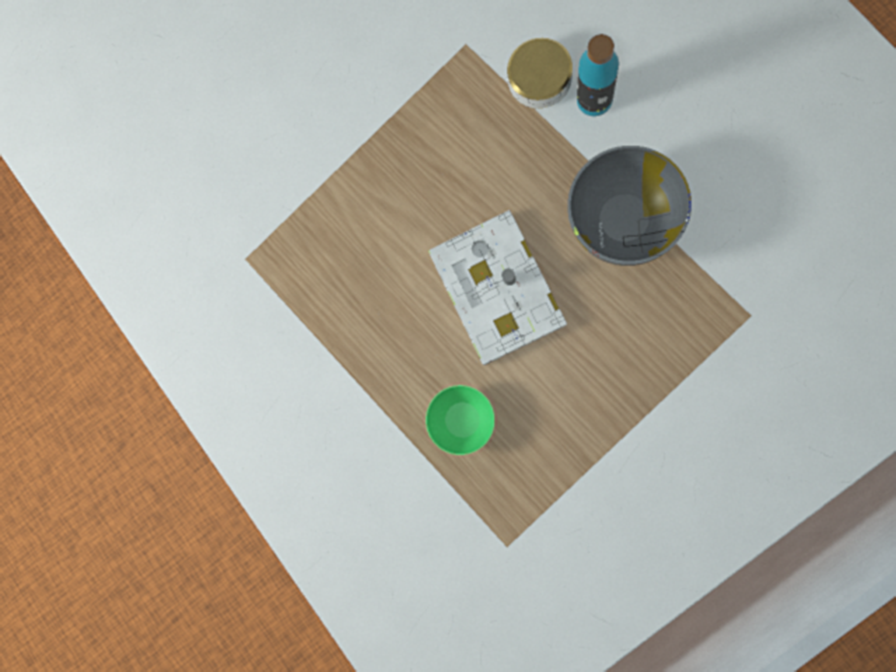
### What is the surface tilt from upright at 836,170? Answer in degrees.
90°

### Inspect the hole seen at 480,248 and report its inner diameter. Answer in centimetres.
2 centimetres

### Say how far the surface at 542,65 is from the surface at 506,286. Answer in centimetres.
29 centimetres

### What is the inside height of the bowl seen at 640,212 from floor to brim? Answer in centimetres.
6 centimetres

